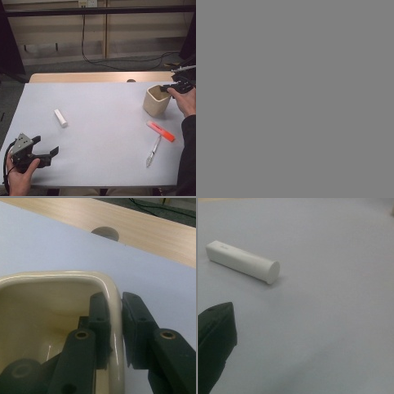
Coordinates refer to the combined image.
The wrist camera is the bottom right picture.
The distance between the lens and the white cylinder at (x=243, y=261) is 21.3 cm.
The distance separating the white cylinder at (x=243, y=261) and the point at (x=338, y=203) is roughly 32.8 cm.
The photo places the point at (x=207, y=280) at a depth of 21.2 cm.
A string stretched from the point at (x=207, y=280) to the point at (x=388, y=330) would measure 19.5 cm.
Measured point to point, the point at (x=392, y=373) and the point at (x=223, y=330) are 14.2 cm apart.
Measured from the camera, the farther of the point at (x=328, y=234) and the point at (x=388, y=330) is the point at (x=328, y=234).
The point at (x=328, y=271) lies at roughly 24.8 cm from the camera.
